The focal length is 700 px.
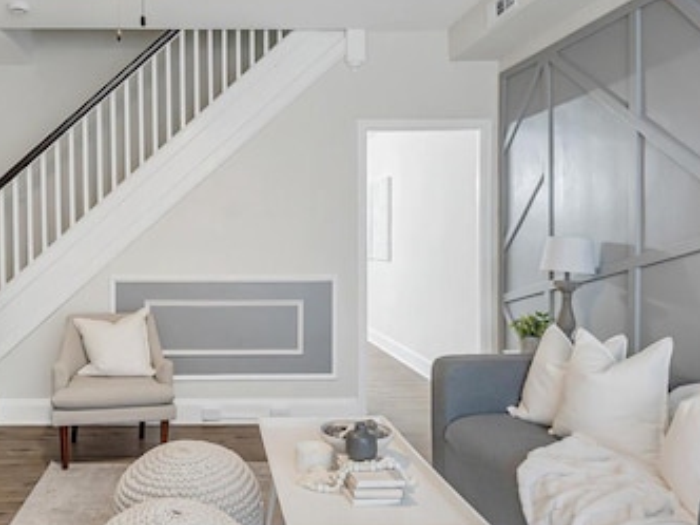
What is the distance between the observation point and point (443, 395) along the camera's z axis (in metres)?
3.49

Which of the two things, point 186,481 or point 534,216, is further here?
point 534,216

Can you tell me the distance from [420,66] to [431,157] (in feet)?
5.78

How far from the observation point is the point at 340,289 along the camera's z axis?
5.12m

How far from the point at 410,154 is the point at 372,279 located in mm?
2136

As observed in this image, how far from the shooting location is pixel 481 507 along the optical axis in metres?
3.06

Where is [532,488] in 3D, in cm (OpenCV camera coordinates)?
(61, 78, 260)

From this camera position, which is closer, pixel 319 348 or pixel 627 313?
pixel 627 313

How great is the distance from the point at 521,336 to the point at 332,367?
4.60ft

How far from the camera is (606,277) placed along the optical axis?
13.2ft

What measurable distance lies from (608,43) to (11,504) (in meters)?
3.81

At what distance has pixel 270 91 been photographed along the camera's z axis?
16.2ft

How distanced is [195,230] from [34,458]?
6.12 feet

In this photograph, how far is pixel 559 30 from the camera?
4413 millimetres

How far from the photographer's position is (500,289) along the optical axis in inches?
207

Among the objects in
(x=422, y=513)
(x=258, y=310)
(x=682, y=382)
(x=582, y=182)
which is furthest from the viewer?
(x=258, y=310)

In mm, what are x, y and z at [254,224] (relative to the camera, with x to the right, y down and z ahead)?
(-698, -274, 4999)

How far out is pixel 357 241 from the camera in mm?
5141

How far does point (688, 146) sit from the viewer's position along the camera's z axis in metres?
3.37

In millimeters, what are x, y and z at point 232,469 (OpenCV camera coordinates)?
(-456, 796, 2683)

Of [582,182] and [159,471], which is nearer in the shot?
[159,471]

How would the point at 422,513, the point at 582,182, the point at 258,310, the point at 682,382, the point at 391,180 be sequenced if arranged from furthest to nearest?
1. the point at 391,180
2. the point at 258,310
3. the point at 582,182
4. the point at 682,382
5. the point at 422,513

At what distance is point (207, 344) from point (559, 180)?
8.29 ft
